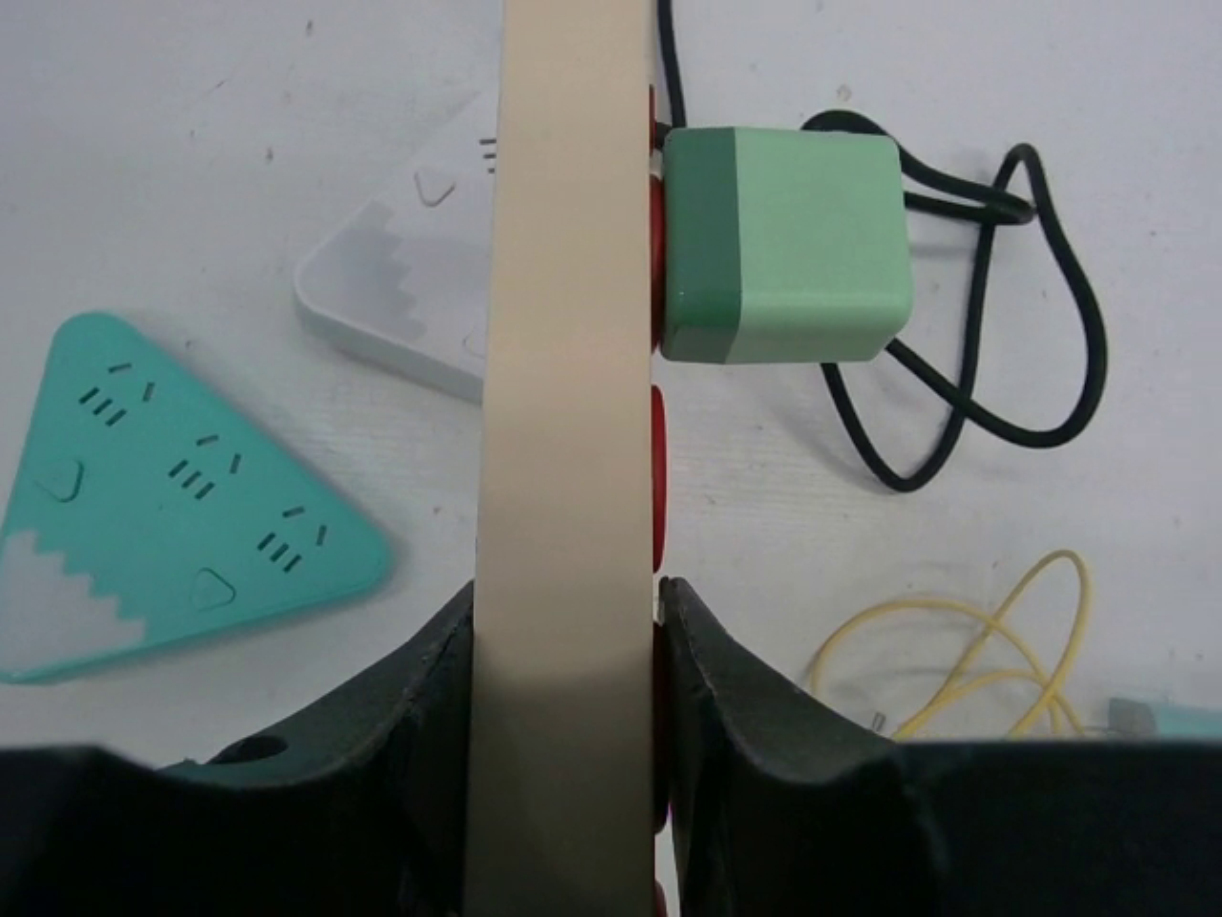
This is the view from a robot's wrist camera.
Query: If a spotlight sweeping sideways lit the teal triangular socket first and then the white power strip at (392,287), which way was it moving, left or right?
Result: Right.
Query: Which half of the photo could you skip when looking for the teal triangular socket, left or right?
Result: Right.
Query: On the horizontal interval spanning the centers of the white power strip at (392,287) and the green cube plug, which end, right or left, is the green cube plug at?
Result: Right.
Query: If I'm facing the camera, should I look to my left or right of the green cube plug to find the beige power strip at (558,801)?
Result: Right.
